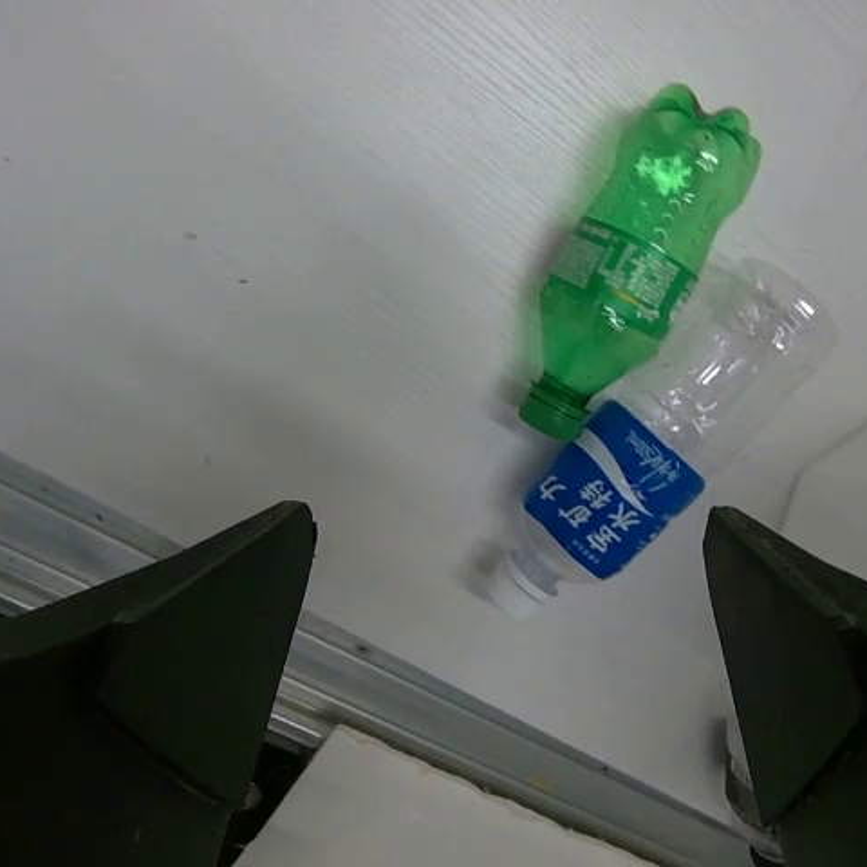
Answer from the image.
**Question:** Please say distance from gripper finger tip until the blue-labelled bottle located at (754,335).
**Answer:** 0.217 m

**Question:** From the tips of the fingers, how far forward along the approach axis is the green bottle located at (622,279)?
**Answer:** 0.162 m

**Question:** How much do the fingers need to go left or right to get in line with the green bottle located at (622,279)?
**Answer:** right: 0.043 m

